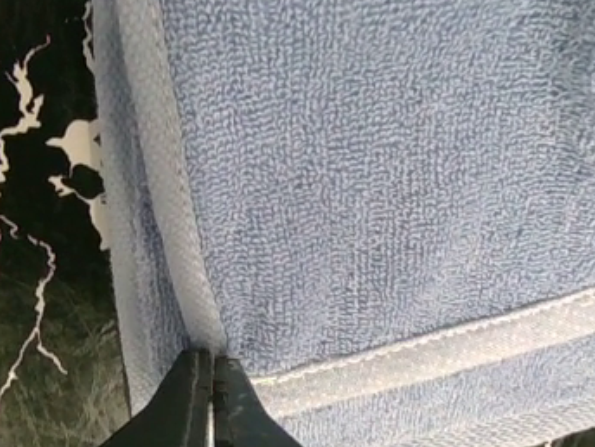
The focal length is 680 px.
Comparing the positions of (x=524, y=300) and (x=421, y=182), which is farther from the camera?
(x=524, y=300)

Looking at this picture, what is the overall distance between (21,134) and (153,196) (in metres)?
0.025

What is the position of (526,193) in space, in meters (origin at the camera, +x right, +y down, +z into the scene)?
(0.049, -0.006, 0.152)

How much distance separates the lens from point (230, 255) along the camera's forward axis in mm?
133

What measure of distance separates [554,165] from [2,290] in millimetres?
117

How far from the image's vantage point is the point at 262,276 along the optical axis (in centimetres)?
13.8

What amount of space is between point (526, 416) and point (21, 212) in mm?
152

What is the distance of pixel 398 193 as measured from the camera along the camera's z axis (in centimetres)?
14.0

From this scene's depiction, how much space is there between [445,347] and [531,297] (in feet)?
0.079

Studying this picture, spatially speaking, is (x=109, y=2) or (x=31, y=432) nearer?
(x=109, y=2)

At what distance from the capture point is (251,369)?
149 millimetres

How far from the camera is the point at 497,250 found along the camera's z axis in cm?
15.8

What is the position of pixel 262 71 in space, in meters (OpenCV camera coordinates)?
(-0.006, -0.025, 0.117)

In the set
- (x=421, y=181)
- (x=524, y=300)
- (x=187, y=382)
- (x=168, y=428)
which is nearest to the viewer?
(x=168, y=428)

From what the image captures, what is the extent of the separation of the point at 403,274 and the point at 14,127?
8.6cm

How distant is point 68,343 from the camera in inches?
5.43

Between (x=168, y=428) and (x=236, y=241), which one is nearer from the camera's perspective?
(x=168, y=428)

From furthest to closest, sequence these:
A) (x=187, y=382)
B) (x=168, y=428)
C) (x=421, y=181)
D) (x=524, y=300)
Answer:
(x=524, y=300)
(x=421, y=181)
(x=187, y=382)
(x=168, y=428)

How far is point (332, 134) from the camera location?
0.422 feet

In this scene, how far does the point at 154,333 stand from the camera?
138 millimetres

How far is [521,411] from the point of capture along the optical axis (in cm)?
19.7

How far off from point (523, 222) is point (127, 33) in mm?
96

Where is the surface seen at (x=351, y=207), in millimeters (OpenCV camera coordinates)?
(11, -3, 138)
